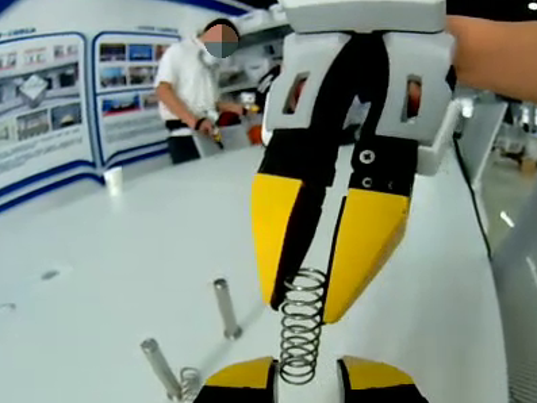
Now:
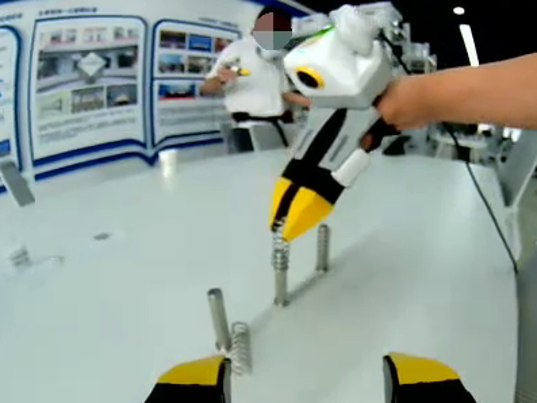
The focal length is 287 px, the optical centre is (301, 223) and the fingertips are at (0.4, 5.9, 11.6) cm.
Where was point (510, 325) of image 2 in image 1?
[493, 320]
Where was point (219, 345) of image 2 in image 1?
[171, 396]
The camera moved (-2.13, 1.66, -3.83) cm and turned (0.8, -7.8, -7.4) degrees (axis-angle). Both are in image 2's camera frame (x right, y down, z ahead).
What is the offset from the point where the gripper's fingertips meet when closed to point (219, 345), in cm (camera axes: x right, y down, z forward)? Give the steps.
Same point in image 1: (171, 396)
Lens distortion: too large to triangulate
Depth ≈ 21.7 cm
Right of the camera ≈ -6.8 cm
Down from the camera ≈ 10.2 cm
From the fingertips = (right, down, depth) - fingertips = (-6.8, 10.2, 21.7) - (0.4, 5.9, 11.6) = (-7.2, 4.3, 10.1) cm
Between the fingers? no
